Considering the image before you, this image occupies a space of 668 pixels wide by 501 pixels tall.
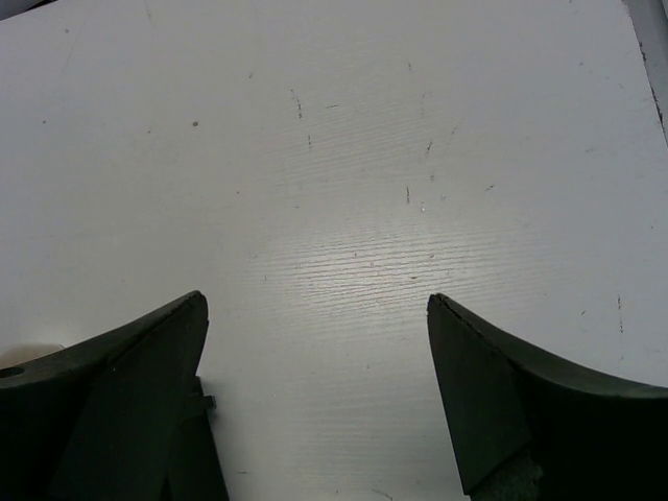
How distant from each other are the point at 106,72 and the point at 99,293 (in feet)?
0.83

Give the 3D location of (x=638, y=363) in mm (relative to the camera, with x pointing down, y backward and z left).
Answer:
(72, -270, -203)

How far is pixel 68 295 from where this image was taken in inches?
16.28

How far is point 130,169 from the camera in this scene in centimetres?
42.1

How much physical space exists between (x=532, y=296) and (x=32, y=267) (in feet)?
1.60

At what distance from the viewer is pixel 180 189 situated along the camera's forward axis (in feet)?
1.31

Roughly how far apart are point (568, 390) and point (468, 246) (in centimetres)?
26.2

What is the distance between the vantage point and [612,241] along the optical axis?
11.34 inches

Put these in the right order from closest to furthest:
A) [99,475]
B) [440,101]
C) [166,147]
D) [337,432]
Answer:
1. [99,475]
2. [337,432]
3. [440,101]
4. [166,147]

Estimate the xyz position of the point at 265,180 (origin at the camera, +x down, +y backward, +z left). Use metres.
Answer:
(-0.070, -0.375, 0.063)

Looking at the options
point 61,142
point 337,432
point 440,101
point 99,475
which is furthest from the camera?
point 61,142

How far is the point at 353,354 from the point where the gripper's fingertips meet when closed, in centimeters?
18.5

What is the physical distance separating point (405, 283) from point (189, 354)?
21.9 centimetres

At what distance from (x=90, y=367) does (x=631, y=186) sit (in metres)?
0.34

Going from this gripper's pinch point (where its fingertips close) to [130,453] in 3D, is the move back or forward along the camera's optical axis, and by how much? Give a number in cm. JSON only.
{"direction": "back", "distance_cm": 5.6}

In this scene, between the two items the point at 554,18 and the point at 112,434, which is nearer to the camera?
the point at 112,434

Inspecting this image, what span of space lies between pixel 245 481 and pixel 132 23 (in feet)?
1.62

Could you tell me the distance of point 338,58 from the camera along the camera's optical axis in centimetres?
37.8

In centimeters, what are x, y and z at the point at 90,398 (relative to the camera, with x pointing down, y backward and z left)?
(2.7, -7.7, 4.6)

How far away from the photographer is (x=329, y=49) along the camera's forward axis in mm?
383

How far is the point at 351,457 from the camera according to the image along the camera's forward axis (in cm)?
30.9

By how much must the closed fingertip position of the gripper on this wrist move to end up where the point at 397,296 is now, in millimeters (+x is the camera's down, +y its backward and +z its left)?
(15, -173, -56)

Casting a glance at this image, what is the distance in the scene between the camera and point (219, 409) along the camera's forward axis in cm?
34.5

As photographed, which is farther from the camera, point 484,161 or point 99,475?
point 484,161

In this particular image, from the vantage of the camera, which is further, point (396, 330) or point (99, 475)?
point (396, 330)

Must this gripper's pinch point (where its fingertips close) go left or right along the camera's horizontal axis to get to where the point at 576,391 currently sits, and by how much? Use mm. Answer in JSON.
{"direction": "right", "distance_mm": 43}

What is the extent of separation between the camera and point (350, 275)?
336 mm
